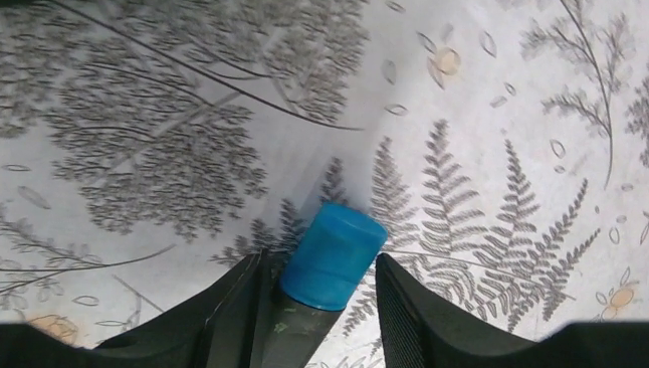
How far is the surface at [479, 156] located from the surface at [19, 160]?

0.144 meters

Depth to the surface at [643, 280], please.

0.202 meters

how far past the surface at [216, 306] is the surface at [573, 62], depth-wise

0.054 meters

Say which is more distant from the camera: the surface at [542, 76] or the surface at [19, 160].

the surface at [542, 76]

